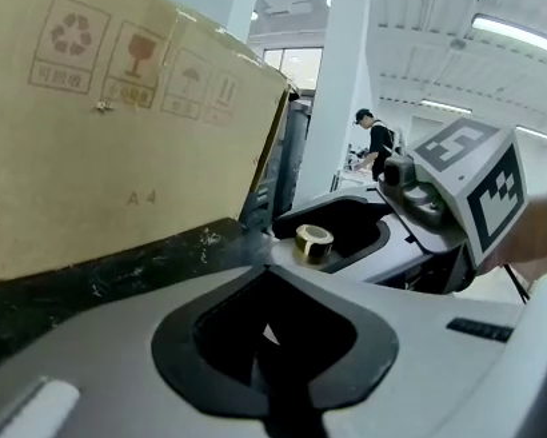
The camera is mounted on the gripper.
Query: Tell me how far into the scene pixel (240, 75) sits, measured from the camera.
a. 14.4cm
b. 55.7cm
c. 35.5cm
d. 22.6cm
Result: d.
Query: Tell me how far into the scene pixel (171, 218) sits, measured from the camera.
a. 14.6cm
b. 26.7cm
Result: b.
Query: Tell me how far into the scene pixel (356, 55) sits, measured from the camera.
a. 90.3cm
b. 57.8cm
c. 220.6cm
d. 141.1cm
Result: a.
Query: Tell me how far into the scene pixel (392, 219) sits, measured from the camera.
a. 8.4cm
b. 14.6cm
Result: b.
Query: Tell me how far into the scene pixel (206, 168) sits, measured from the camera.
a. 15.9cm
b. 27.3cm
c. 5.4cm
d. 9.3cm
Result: b.
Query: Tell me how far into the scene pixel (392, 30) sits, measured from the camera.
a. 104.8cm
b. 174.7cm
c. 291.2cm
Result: b.
